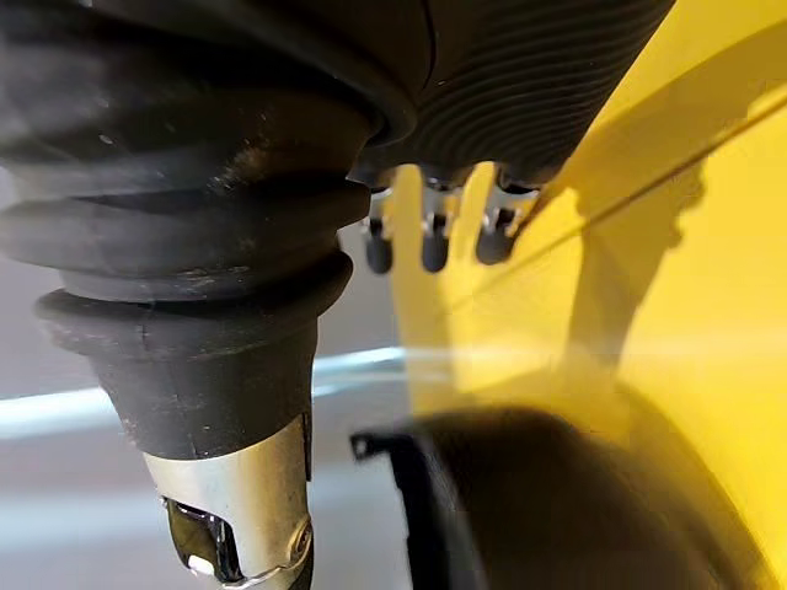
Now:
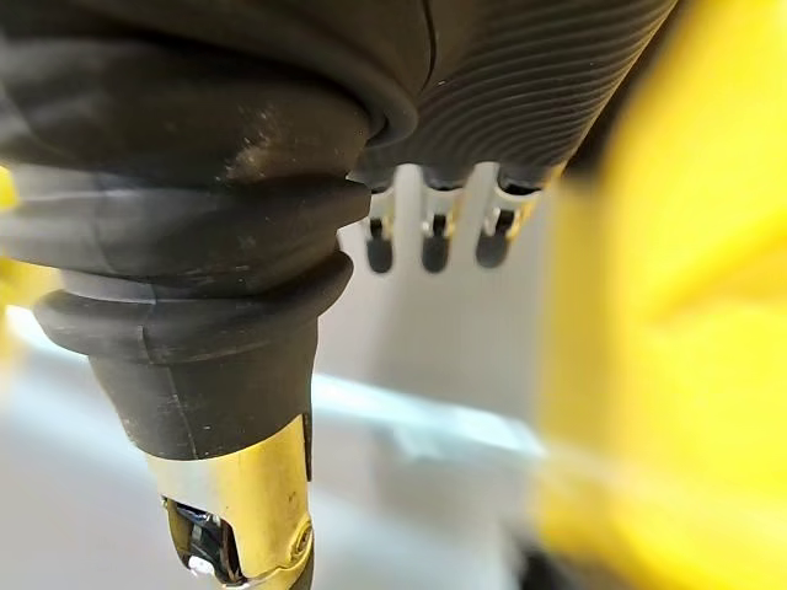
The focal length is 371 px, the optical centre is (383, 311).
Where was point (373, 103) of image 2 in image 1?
on the gripper
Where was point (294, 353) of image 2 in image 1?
on the gripper
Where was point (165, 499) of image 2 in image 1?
on the gripper
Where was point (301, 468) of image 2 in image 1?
on the gripper
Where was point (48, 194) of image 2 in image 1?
on the gripper
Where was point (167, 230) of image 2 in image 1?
on the gripper
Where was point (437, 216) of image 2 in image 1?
on the gripper
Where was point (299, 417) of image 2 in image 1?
on the gripper
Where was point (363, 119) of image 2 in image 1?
on the gripper
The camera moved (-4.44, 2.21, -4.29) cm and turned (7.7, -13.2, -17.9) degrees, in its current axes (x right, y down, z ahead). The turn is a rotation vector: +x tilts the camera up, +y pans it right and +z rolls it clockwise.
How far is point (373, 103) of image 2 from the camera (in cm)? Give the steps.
In image 1: it moves with the camera, so can't triangulate
Depth ≈ 6.2 cm
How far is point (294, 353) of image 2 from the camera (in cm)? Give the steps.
In image 1: it moves with the camera, so can't triangulate
Depth ≈ 7.0 cm
